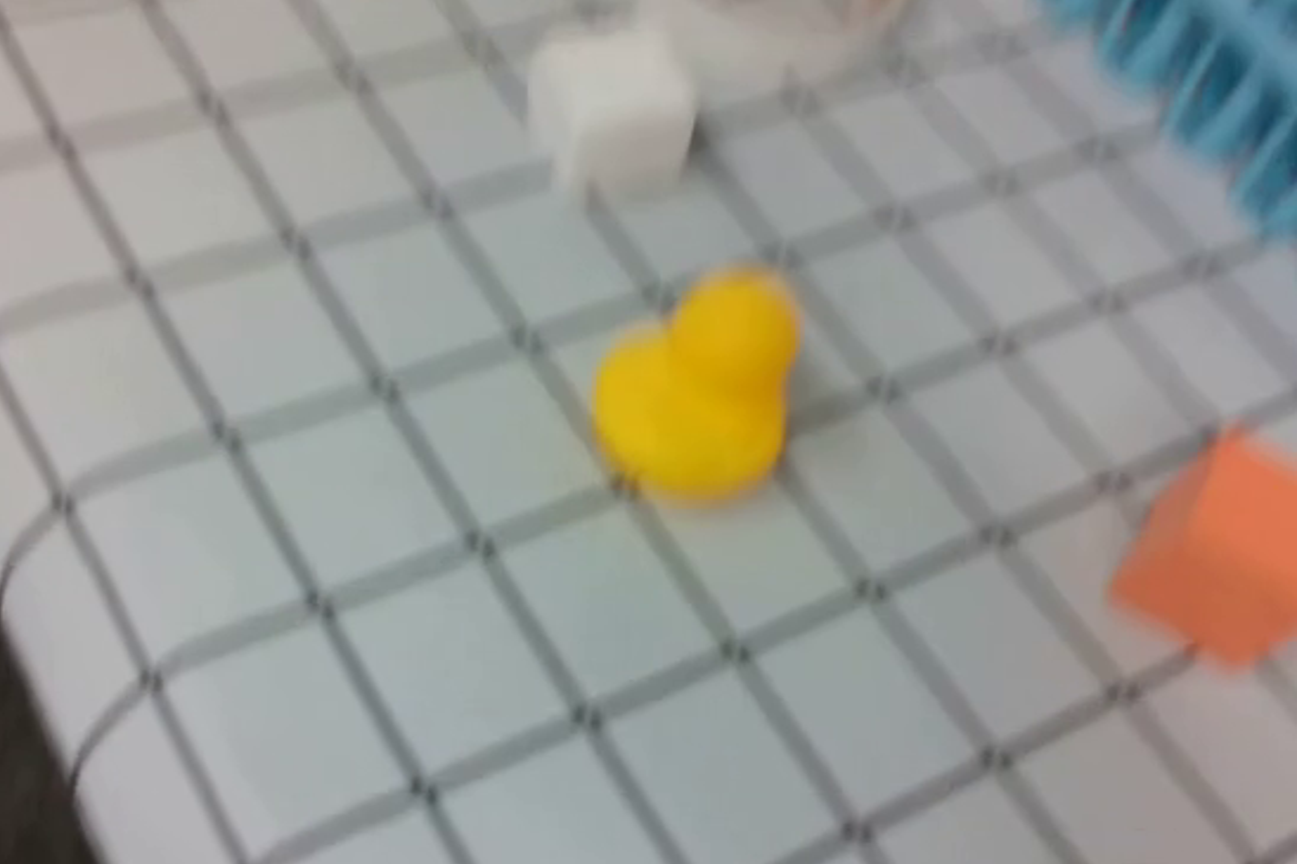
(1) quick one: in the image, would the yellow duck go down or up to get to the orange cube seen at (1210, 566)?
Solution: Down.
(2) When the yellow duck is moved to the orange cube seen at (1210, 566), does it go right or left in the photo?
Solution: Right.
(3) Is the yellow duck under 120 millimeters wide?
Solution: Yes.
